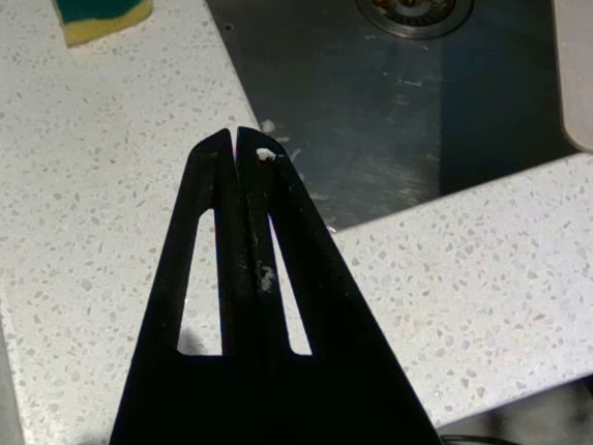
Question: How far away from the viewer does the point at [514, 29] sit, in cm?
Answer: 67.5 cm from the camera.

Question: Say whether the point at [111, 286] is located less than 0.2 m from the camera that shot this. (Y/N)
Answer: N

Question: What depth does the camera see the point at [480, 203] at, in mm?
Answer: Close to 359 mm.

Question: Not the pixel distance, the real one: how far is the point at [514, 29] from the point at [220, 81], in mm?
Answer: Somewhere around 402 mm.

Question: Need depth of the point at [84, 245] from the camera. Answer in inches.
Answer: Roughly 13.1 in.

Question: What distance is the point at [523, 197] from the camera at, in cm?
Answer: Roughly 36.3 cm.

